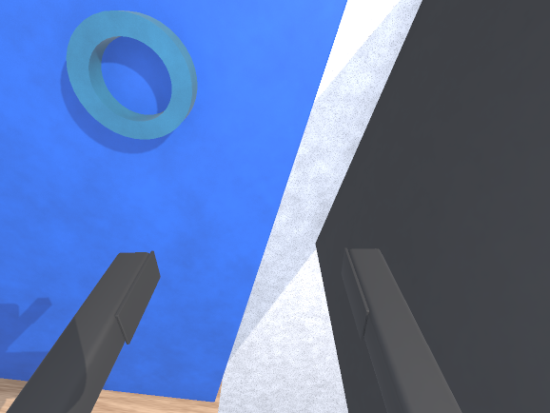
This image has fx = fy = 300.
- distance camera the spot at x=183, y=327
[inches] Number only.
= 20.5
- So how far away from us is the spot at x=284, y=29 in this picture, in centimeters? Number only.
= 27.8
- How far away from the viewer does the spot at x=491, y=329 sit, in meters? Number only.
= 0.420
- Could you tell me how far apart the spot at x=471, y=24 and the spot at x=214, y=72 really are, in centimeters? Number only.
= 59.3
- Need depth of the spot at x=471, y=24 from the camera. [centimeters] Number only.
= 59.0
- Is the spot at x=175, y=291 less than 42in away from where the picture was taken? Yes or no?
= yes
